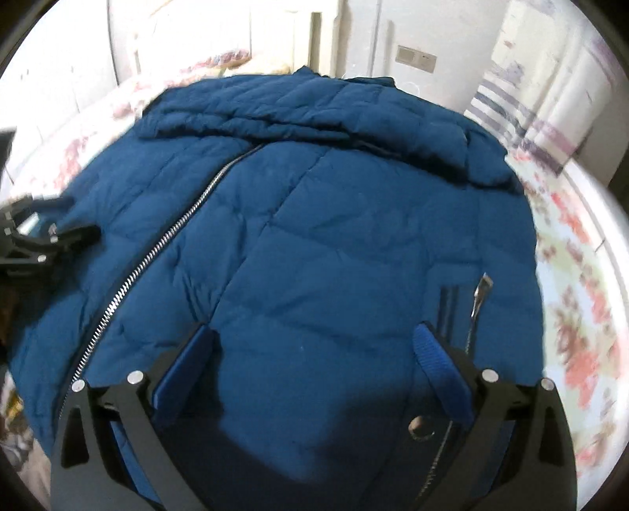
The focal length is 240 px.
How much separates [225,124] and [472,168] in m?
0.246

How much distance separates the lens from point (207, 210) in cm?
14.8

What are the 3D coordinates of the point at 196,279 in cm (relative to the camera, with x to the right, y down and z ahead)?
(-6.3, 1.1, 11.9)

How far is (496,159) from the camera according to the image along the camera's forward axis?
0.183 m

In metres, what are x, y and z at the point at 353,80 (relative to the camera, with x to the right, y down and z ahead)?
(0.067, -0.306, 0.329)

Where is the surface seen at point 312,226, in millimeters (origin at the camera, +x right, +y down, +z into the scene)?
(-1, -19, 142)

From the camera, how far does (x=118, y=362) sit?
86 millimetres

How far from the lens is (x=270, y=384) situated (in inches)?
3.64

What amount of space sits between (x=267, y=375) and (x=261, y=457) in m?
0.038

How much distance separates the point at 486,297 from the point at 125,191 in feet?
0.939

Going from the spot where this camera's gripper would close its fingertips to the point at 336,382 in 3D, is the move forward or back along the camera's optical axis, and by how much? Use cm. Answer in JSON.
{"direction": "back", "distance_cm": 3.5}

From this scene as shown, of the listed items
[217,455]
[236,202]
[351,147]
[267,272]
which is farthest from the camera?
[351,147]

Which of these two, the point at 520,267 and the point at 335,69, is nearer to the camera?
the point at 520,267

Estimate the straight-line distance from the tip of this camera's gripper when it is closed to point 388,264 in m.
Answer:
0.052

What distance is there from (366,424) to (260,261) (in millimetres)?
96

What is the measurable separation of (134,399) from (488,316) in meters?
0.172

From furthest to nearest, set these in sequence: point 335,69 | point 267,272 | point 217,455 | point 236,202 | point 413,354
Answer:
point 335,69
point 236,202
point 267,272
point 413,354
point 217,455

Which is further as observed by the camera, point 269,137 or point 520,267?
point 269,137

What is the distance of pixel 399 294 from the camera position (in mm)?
120

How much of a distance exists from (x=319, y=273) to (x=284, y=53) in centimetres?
125.4

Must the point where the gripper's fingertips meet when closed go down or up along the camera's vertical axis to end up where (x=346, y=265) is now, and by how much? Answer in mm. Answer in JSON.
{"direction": "up", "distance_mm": 33}

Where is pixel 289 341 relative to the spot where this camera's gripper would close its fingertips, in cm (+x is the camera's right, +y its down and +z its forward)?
(-1.2, 0.0, -2.5)

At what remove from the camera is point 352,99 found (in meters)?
0.199

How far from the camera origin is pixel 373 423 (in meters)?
0.084

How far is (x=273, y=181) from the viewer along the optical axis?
164 mm

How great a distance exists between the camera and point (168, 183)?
0.165 m

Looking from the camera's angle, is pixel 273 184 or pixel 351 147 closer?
pixel 273 184
